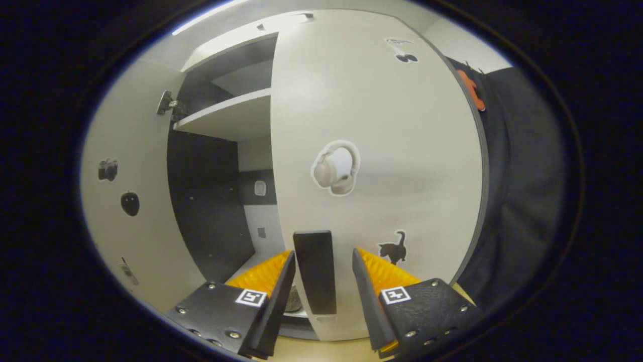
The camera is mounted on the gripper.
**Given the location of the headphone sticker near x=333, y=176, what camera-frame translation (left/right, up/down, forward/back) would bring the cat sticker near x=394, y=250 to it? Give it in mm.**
Left: 71 mm, then up: 94 mm, then back: 5 mm.

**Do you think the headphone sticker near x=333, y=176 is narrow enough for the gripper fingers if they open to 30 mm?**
No.

